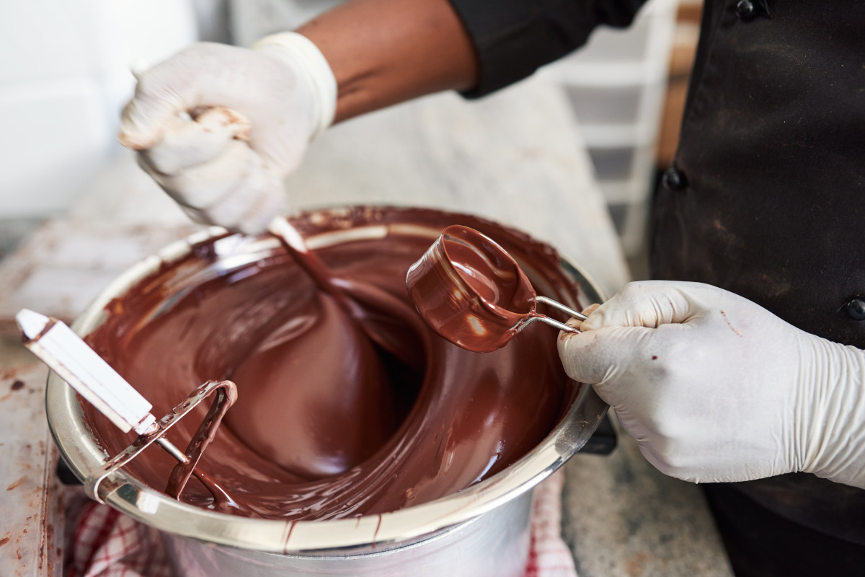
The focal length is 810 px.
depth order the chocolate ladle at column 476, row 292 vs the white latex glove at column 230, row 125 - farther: white latex glove
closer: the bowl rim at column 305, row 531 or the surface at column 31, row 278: bowl rim at column 305, row 531
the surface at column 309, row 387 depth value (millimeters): 477
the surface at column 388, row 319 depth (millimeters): 524
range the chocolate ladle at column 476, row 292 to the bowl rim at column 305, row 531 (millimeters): 133
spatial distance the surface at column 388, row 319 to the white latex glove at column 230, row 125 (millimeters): 154
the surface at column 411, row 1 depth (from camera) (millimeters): 584
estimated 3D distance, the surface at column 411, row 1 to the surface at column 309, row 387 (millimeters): 291
